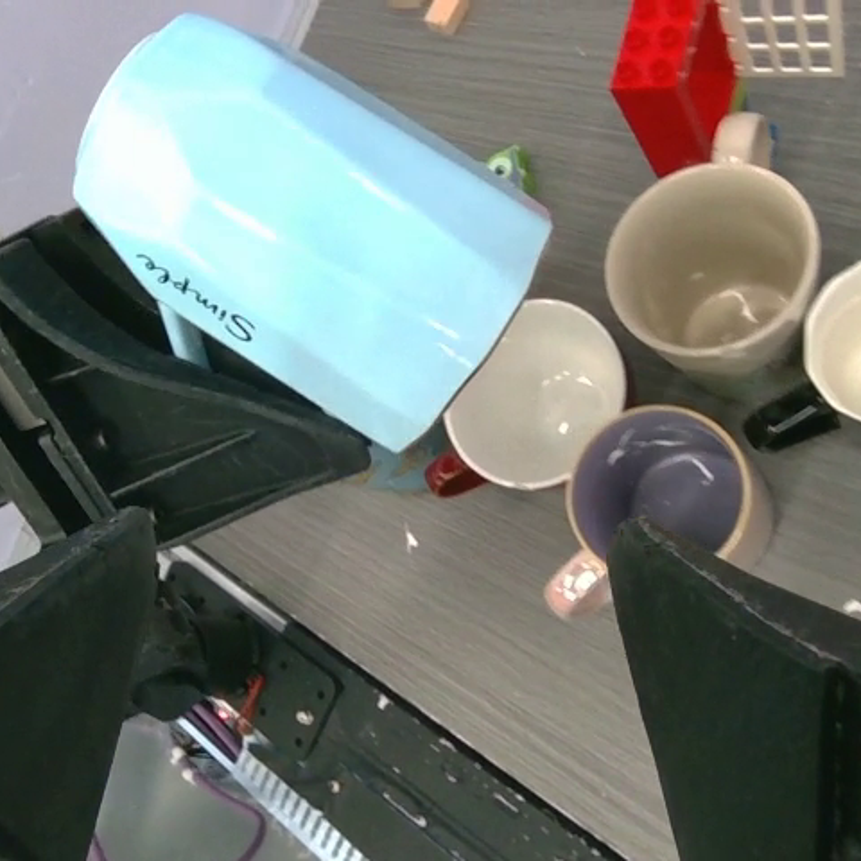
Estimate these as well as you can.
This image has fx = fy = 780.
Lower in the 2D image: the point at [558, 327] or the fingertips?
the fingertips
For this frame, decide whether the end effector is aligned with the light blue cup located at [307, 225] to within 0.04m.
yes
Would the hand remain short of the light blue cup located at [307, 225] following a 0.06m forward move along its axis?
yes
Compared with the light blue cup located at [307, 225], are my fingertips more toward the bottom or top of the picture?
bottom
